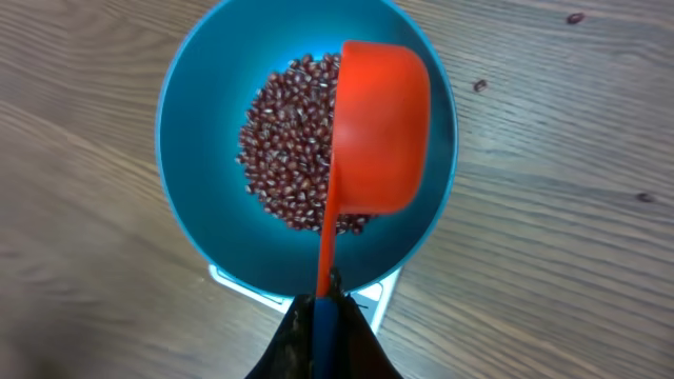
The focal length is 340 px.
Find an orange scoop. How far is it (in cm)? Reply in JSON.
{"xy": [382, 98], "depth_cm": 10.0}
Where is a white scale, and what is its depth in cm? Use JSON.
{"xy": [373, 296], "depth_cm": 25.6}
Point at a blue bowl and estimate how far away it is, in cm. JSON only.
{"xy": [254, 33], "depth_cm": 20.3}
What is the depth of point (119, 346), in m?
0.36
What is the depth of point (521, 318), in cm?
24.8
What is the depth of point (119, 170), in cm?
33.9
